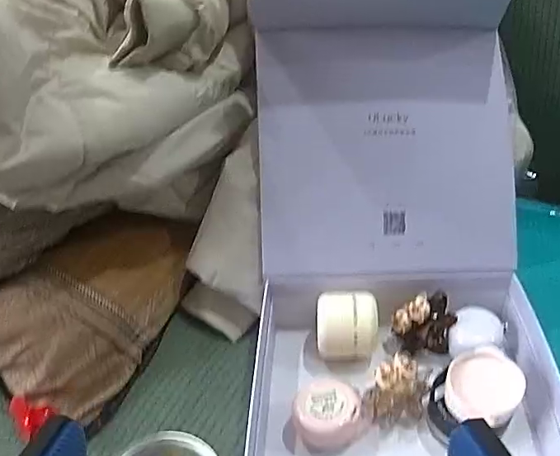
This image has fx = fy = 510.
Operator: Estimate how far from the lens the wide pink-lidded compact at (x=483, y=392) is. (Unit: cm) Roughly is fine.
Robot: Roughly 31 cm from the viewpoint.
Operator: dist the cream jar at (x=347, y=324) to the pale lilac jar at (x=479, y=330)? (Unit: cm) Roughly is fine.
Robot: My estimate is 11 cm.
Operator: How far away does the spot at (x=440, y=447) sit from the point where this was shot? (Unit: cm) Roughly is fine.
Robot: It's roughly 33 cm from the lens.
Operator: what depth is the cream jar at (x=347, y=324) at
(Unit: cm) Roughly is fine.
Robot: It's about 38 cm away.
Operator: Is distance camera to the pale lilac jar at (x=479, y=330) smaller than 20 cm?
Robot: no
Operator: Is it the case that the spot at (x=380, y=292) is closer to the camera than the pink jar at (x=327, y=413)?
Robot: no
